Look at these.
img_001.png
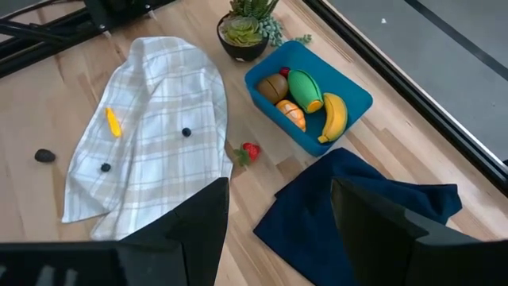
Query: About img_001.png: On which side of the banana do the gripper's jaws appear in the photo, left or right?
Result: Left.
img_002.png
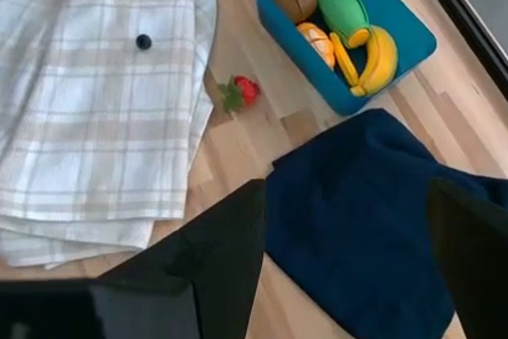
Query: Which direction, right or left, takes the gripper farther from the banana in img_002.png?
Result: Left.
